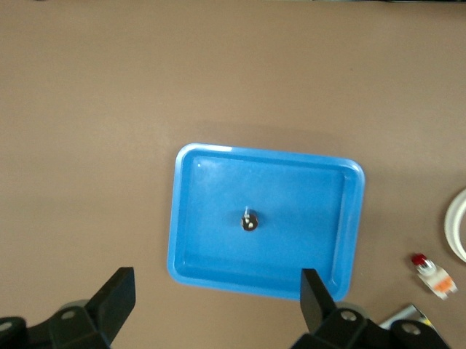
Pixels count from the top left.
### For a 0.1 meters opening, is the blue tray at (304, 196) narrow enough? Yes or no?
no

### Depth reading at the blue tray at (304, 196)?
~0.527 meters

